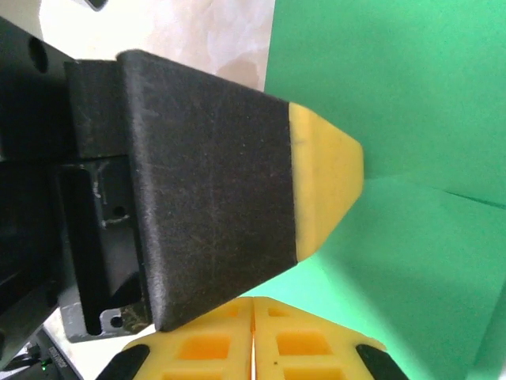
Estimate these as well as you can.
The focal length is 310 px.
Measured from the camera, the green paper at (408, 272) is 9.6 cm away.
In the left-right direction, the green paper at (408, 272) is displaced from the claw by 4.8 cm right.
